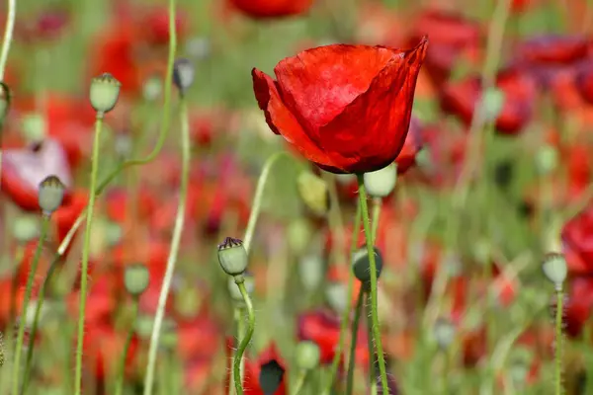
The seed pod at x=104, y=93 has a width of 1 cm.
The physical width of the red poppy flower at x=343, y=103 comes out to 5 cm.
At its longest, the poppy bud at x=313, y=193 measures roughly 2 cm.
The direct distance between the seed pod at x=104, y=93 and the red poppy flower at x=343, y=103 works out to 10 cm.
